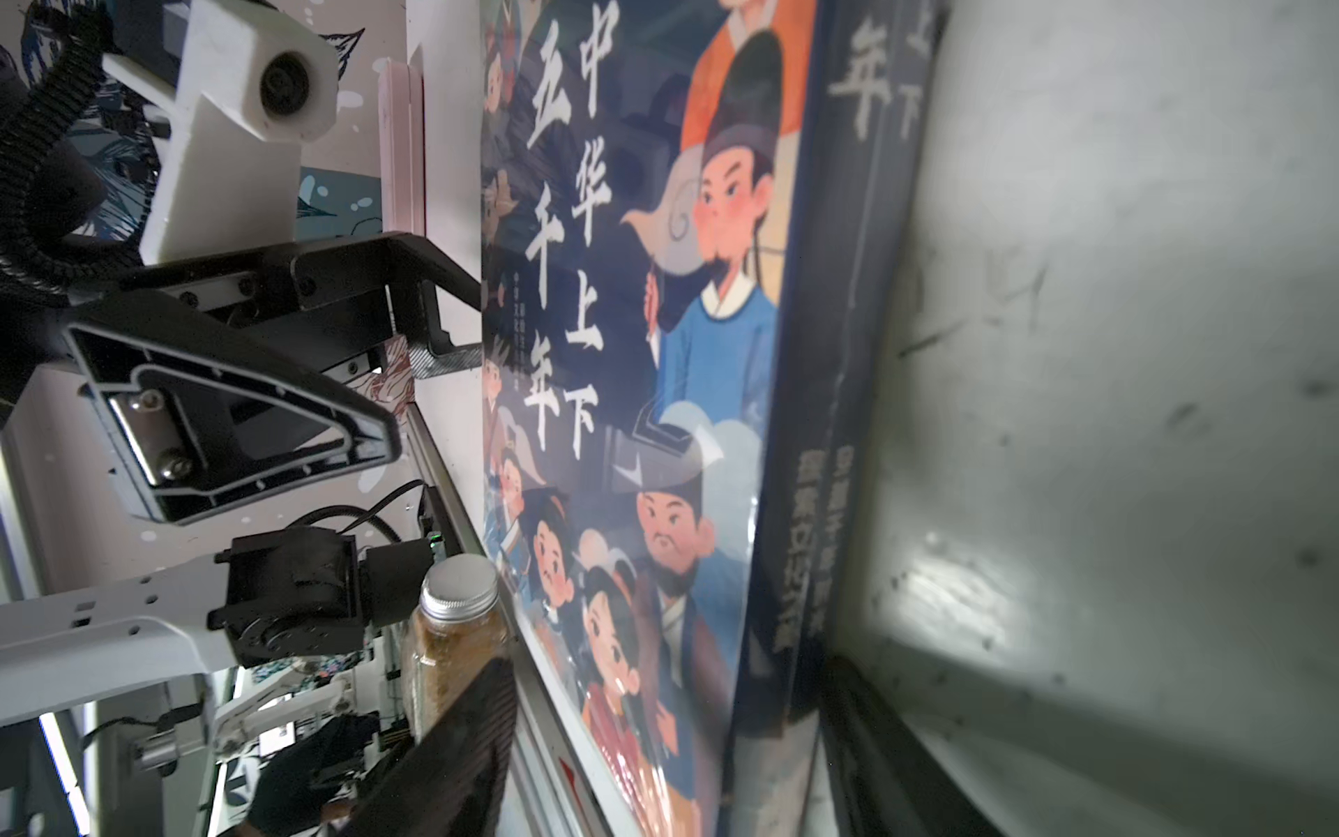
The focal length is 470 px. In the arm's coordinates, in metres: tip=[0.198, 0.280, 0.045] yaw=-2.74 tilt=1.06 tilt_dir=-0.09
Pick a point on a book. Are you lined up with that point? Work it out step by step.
Book: at (699, 137)
Spot straight below the gripper: (674, 674)
Offset right in the image ≈ 0.014 m
Offset up in the image ≈ 0.093 m
Image right, in the arm's axes = (cos(yaw), sin(yaw)) = (cos(-2.74), sin(-2.74)) = (-0.920, -0.391)
Image up, in the arm's axes = (-sin(yaw), cos(yaw)) = (0.391, -0.920)
Move = offset right · image right + offset up · image up = 0.014 · (-0.920, -0.391) + 0.093 · (0.391, -0.920) = (0.023, -0.091) m
Goal = tip + move = (0.198, 0.280) + (0.023, -0.091) = (0.221, 0.189) m
Distance to move = √(0.023² + (-0.091)²) = 0.094 m
Lined up (within 0.02 m)? 0.094 ≥ 0.02, so no
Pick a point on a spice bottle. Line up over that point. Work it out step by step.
Spice bottle: at (457, 623)
Spot straight below the gripper: (674, 674)
Offset right in the image ≈ -0.207 m
Offset up in the image ≈ -0.070 m (as if seen from straight overhead; perspective puts the point's pixel above the landing spot)
Image right, in the arm's axes = (cos(yaw), sin(yaw)) = (cos(-2.74), sin(-2.74)) = (-0.920, -0.391)
Image up, in the arm's axes = (-sin(yaw), cos(yaw)) = (0.391, -0.920)
Move = offset right · image right + offset up · image up = -0.207 · (-0.920, -0.391) + (-0.070) · (0.391, -0.920) = (0.163, 0.145) m
Goal = tip + move = (0.198, 0.280) + (0.163, 0.145) = (0.361, 0.425) m
Distance to move = √(0.163² + 0.145²) = 0.218 m
Lined up before the move (within 0.02 m)? 0.218 ≥ 0.02, so no
